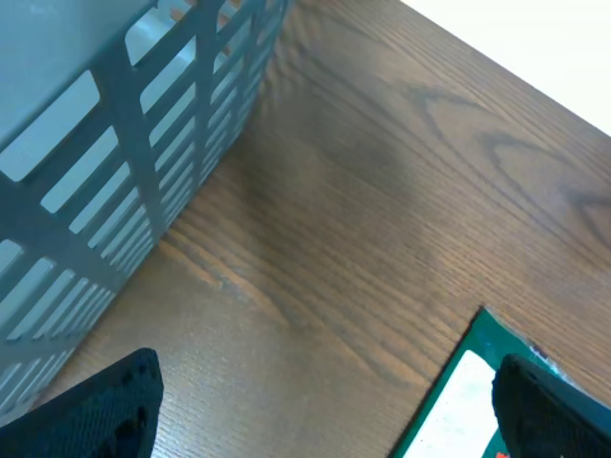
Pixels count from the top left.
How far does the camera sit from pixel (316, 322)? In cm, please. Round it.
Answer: 32
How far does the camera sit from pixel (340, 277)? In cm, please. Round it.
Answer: 34
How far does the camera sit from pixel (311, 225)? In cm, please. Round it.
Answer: 34
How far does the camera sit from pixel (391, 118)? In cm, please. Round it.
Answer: 39
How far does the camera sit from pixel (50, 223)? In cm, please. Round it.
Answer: 11
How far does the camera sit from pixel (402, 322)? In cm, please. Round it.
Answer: 34
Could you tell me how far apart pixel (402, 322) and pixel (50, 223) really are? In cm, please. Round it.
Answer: 28
